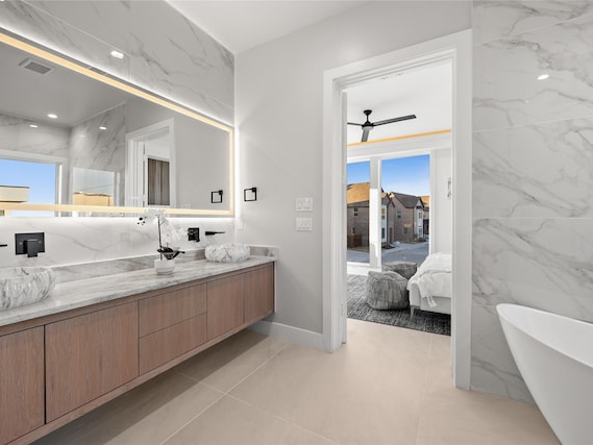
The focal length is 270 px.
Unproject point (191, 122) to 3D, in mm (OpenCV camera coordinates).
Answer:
(-949, -911, 2537)

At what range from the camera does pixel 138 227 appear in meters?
2.13

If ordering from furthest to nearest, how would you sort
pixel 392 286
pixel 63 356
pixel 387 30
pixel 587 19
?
pixel 392 286 → pixel 387 30 → pixel 587 19 → pixel 63 356

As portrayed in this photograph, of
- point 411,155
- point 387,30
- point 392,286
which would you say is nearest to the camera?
point 387,30

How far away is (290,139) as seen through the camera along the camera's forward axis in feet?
8.42

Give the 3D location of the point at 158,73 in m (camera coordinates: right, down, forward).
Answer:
(-1.10, -1.20, 2.26)

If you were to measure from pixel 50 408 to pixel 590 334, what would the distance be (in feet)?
8.69

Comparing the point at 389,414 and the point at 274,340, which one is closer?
the point at 389,414

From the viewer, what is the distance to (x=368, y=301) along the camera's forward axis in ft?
11.5

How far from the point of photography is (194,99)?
2.56m

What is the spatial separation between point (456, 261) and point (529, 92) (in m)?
1.14

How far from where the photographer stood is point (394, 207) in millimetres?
5967

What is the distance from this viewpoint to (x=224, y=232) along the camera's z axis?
9.31 feet

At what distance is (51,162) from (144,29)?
1239 millimetres

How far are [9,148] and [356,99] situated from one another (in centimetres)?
357

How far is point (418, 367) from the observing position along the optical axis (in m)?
2.10

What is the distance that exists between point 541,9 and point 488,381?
236 centimetres

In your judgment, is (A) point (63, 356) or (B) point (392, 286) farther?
(B) point (392, 286)

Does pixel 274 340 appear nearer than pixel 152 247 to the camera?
No

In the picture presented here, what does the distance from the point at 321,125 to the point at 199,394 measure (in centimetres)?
224

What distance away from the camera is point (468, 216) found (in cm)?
181

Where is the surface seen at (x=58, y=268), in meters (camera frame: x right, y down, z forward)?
(-1.40, 0.27, 1.69)

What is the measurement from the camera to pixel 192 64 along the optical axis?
99.2 inches
